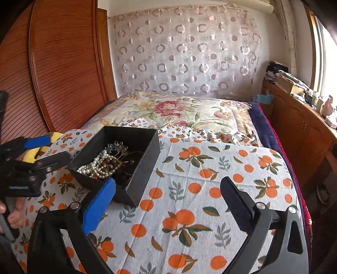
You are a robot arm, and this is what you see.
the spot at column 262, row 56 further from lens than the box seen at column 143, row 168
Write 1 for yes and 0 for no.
1
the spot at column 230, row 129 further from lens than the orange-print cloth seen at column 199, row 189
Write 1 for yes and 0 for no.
1
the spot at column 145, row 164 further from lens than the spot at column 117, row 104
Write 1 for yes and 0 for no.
0
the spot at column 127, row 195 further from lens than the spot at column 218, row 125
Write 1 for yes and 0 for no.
0
